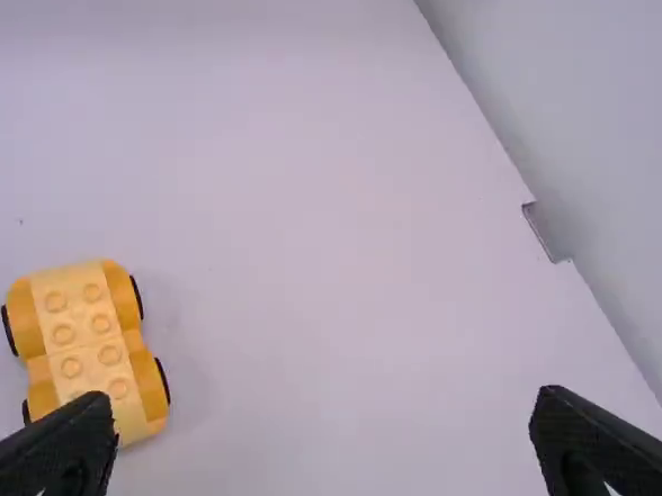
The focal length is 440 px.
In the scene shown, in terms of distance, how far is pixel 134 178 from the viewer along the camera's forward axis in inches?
11.26

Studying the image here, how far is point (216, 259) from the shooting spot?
286 millimetres

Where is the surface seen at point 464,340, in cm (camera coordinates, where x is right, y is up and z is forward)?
(10.3, -7.1, 34.2)

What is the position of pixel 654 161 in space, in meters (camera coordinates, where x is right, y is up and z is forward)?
(0.285, 0.076, 0.391)

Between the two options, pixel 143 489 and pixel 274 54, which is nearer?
pixel 143 489

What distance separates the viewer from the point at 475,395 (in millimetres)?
324

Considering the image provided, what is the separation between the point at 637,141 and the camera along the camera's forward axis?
0.40 m

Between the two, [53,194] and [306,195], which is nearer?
[53,194]

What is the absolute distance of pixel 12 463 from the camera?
64mm

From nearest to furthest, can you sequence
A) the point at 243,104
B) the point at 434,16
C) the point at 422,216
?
the point at 243,104, the point at 422,216, the point at 434,16

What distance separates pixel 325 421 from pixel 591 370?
0.26m

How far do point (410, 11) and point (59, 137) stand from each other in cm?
42.0

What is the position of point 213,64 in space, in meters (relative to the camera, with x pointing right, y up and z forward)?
(-0.096, 0.149, 0.357)

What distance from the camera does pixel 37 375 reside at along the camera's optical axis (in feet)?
0.65

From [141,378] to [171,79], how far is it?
0.23m

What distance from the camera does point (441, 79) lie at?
488 mm

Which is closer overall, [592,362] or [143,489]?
[143,489]

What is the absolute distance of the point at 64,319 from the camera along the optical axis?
0.657 feet

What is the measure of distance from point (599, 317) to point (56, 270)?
0.45 m

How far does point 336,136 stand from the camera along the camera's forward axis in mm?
379

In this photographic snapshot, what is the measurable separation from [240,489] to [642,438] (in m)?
0.22

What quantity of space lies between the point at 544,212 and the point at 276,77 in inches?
12.40

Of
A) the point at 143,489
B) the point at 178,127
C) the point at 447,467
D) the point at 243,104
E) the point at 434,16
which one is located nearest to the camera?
the point at 143,489
